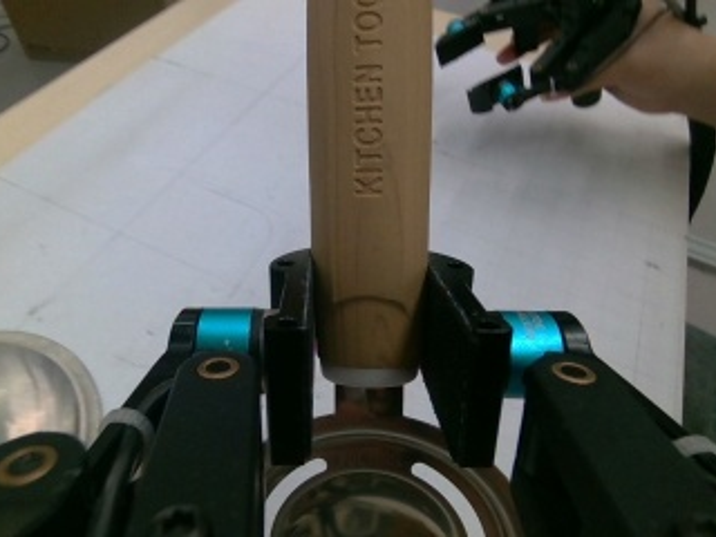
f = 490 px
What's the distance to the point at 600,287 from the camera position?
13.8 inches
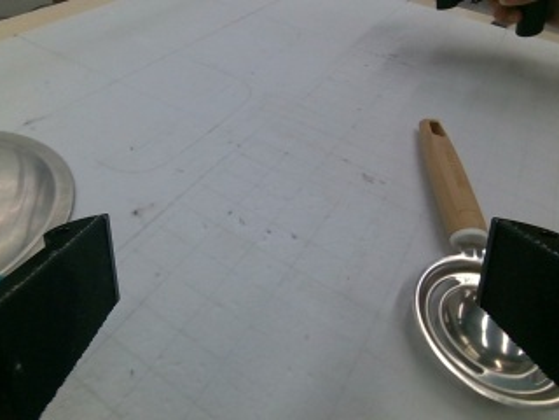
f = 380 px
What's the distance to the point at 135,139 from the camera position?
9.9 inches
